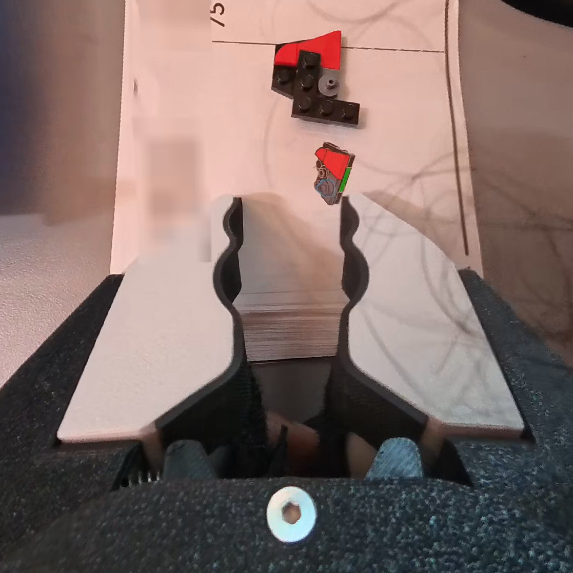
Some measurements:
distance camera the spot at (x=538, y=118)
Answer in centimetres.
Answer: 16.2 cm
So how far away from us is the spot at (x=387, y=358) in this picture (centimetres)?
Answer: 7.6 cm
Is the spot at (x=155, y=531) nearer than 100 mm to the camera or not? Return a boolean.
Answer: True
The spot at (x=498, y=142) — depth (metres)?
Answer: 0.159 m
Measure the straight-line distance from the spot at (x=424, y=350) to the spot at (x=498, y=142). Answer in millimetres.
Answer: 124 mm
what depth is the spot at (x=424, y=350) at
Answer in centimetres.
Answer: 7.7 cm
